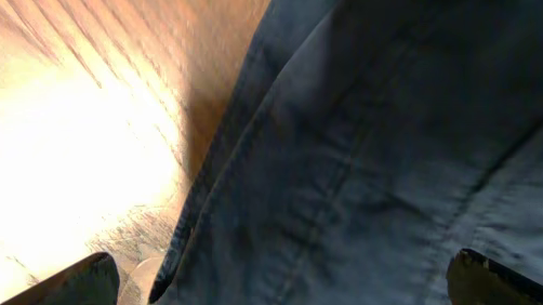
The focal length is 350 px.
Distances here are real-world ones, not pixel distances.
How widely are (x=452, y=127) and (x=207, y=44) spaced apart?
4.49 inches

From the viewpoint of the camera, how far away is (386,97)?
0.493 feet

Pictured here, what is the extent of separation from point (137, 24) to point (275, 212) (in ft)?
0.309

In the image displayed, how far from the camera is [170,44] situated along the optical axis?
135mm

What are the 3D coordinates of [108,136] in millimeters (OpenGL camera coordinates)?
(-64, 6, -141)

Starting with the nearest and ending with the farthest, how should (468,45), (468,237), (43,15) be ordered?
(43,15)
(468,45)
(468,237)

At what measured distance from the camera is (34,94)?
0.134 meters

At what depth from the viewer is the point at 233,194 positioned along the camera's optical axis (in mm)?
152

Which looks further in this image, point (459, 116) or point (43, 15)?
point (459, 116)

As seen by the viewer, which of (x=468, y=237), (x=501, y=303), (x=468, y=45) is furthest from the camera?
(x=468, y=237)

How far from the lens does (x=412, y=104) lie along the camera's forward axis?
152 millimetres

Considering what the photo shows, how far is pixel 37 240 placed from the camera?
14.8cm

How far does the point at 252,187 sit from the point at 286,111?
36mm

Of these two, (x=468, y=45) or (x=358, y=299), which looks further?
(x=358, y=299)

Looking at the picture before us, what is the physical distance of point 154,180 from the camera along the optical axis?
147 millimetres

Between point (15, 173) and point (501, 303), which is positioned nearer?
point (501, 303)

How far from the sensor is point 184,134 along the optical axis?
0.144m

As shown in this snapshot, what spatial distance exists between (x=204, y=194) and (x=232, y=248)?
1.11 inches

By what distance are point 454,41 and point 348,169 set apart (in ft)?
0.235

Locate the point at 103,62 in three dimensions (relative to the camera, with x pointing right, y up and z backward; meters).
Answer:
(-0.063, 0.034, -0.134)

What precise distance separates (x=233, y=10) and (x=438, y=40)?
0.087 meters

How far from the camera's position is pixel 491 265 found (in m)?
0.081

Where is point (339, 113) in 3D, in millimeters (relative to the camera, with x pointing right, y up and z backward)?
(29, 17, -149)
